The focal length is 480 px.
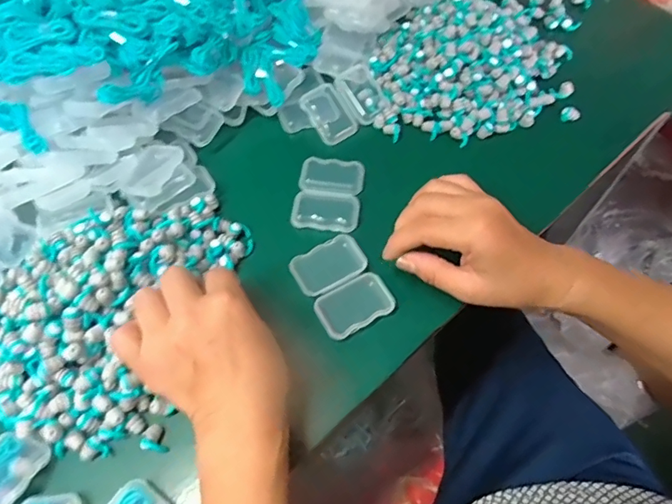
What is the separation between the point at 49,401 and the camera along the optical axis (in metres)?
0.310

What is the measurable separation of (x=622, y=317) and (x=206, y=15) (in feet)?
1.294

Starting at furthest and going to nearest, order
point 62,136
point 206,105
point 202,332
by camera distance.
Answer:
point 206,105 > point 62,136 > point 202,332

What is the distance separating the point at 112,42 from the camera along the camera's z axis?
38.1cm

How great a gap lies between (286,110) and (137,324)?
26.6 cm

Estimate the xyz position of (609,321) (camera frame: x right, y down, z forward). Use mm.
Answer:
(187, 47, 329)

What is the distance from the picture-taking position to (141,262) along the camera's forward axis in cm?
34.1

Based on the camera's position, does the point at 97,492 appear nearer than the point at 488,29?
Yes

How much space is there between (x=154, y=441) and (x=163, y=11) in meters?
0.328

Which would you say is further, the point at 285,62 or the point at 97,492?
the point at 285,62

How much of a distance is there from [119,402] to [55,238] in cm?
13.1

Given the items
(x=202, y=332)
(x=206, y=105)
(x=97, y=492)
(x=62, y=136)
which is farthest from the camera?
(x=206, y=105)

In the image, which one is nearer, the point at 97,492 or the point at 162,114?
the point at 97,492

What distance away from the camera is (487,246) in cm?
31.2

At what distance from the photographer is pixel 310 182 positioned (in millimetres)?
426

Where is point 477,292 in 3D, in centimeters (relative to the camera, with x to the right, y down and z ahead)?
(9.7, 2.8, 33.1)

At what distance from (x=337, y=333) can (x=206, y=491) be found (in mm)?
133

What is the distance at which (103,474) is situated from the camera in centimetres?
32.0

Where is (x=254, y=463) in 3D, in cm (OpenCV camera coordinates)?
(-4.5, 11.6, 26.3)

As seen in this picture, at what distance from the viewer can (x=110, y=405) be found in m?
0.318

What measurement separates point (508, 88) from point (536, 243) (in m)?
0.198

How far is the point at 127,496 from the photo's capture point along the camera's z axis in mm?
294

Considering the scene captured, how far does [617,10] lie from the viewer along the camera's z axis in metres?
0.583
